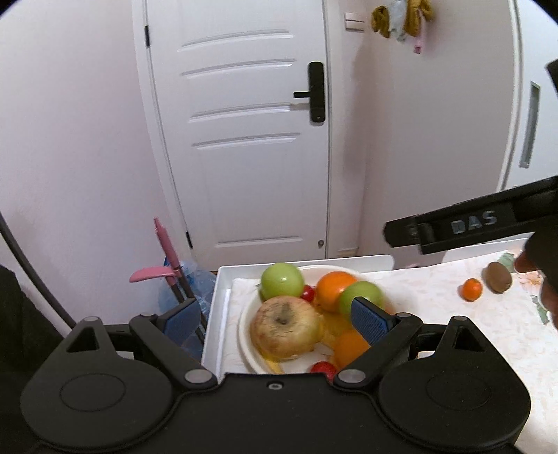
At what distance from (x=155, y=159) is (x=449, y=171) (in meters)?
1.173

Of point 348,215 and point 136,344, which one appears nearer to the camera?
point 136,344

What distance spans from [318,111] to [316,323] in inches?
38.99

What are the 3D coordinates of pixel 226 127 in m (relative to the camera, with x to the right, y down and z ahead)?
(-0.216, -0.503, 1.045)

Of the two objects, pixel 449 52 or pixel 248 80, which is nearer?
pixel 449 52

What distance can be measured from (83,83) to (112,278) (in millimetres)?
642

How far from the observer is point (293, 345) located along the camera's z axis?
249mm

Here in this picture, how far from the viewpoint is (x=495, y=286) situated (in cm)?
31.9

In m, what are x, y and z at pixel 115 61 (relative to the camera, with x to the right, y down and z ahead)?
(-0.597, -0.671, 0.651)

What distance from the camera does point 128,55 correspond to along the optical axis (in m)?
0.732

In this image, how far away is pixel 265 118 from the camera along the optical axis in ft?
3.385

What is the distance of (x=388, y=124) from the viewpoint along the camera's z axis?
2.827 feet

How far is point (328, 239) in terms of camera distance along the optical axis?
4.676 ft

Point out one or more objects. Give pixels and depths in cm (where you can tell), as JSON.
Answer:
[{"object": "white bowl", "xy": [244, 335], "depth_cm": 28.0}, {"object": "small red fruit", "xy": [323, 367]}]

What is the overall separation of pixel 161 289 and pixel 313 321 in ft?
2.645

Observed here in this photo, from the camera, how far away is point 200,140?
3.515 ft

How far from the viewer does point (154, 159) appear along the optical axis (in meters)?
1.081
